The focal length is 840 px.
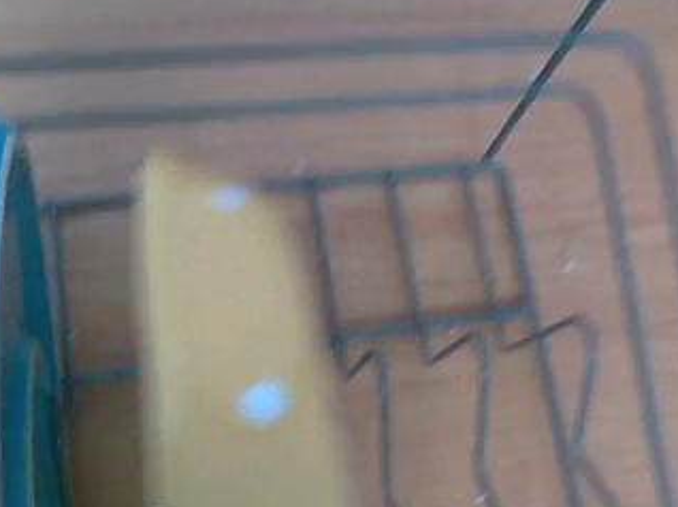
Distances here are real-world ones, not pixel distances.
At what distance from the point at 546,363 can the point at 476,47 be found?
0.441ft

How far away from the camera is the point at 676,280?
1.099ft

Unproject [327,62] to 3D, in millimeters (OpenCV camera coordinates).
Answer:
(-4, -76, 336)

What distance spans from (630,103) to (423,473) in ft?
0.596

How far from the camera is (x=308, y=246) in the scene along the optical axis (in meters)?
0.316

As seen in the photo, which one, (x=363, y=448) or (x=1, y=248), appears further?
(x=363, y=448)

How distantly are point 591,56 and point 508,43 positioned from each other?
3.8cm

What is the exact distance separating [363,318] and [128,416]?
0.088 meters

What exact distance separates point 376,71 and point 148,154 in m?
0.094

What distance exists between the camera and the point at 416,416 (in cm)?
30.6

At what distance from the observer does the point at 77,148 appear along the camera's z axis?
1.027 ft

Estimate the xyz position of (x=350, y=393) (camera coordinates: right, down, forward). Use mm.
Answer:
(5, 51, 306)

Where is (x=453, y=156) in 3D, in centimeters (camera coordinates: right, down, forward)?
(4.6, -3.9, 33.4)

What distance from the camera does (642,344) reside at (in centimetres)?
32.6

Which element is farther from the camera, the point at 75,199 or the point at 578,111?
the point at 578,111

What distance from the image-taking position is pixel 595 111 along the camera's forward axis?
0.348 m

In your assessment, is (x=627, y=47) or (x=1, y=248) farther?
(x=627, y=47)

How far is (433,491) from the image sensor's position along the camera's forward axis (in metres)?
0.300

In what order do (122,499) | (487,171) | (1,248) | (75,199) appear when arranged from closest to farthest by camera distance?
(1,248), (122,499), (75,199), (487,171)

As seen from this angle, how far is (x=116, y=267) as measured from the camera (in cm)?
30.4

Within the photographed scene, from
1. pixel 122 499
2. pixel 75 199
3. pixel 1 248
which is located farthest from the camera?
pixel 75 199

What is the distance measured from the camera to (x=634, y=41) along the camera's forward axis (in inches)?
14.16

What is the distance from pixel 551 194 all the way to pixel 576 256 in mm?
28
